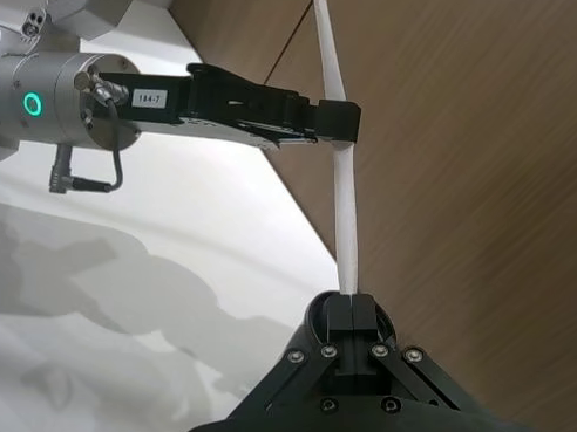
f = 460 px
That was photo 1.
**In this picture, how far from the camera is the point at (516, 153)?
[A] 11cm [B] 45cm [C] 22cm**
[B]

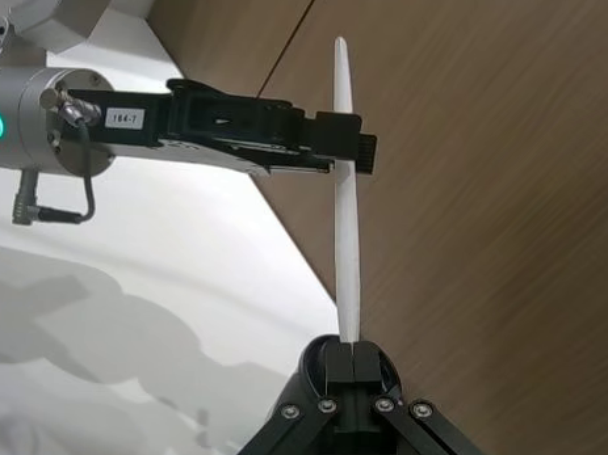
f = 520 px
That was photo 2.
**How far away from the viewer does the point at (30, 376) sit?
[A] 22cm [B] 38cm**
[B]

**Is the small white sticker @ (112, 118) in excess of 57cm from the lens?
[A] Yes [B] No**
[B]

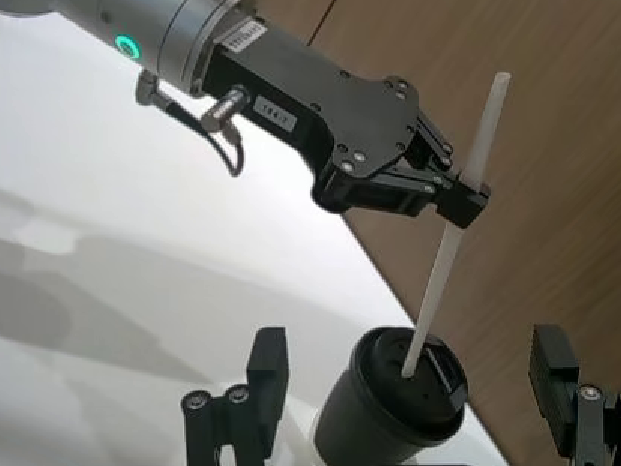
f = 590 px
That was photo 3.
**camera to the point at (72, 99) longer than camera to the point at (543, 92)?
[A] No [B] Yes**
[B]

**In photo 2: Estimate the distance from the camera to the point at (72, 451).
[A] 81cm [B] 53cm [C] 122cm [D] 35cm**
[D]

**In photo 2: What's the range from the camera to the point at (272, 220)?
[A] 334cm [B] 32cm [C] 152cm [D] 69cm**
[D]

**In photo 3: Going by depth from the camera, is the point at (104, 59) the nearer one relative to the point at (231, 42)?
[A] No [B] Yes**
[A]

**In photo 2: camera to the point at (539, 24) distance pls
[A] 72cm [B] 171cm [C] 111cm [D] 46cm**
[D]

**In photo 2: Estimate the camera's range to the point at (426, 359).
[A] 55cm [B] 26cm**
[A]

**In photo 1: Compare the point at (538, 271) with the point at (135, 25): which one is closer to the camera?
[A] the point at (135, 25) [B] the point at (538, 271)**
[B]

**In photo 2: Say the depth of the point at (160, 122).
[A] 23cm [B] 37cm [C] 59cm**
[A]

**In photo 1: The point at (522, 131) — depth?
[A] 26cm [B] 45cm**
[B]

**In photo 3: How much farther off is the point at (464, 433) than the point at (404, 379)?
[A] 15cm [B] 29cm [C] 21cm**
[A]

